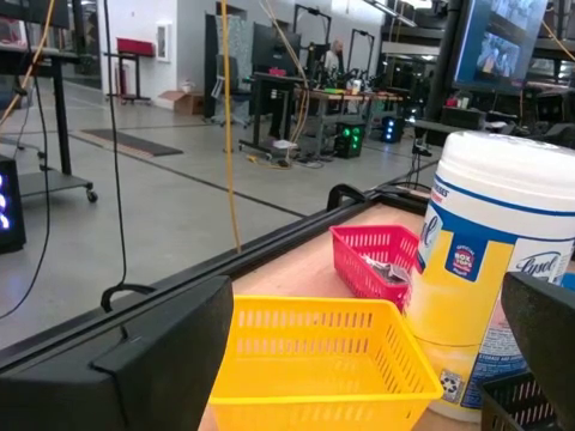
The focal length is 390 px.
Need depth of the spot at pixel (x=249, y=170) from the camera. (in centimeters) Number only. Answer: 336.0
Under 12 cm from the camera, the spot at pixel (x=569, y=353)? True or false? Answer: true
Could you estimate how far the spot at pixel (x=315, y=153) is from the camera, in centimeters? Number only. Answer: 390.0
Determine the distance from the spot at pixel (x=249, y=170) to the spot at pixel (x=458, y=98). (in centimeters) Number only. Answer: 261.1
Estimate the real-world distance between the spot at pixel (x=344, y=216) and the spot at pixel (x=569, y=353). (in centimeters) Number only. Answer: 60.0
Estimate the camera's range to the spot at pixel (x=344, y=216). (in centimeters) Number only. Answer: 67.2
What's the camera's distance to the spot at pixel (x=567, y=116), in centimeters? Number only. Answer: 51.3
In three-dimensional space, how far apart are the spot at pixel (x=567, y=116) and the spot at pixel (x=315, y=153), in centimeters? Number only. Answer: 342.2
